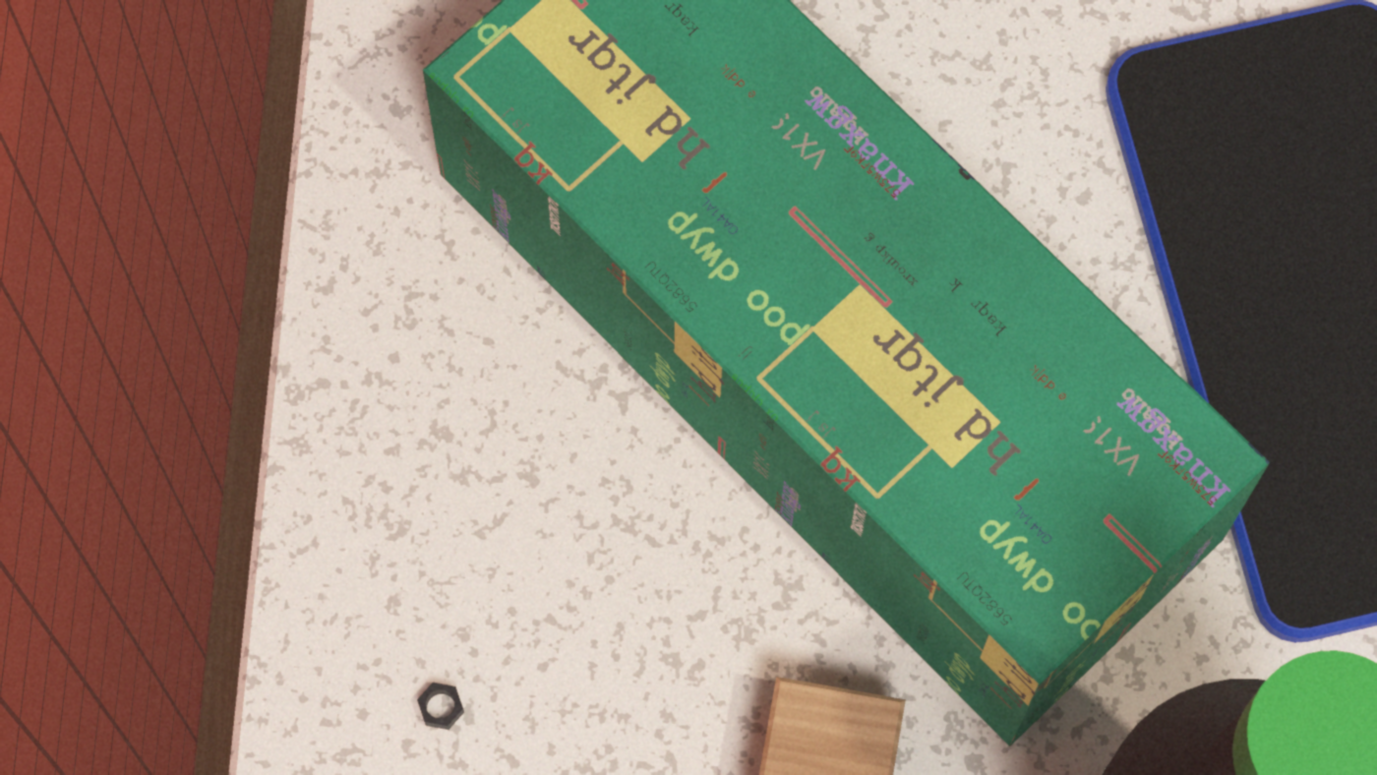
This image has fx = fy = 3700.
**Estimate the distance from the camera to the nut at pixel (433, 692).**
The nut at pixel (433, 692) sits about 34.0 inches away.

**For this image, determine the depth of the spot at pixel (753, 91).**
Its depth is about 32.8 inches.

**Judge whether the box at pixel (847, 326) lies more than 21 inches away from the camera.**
Yes.

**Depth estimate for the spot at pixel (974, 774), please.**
It's about 34.0 inches away.

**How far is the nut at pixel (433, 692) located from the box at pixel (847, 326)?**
Somewhere around 5.3 inches.

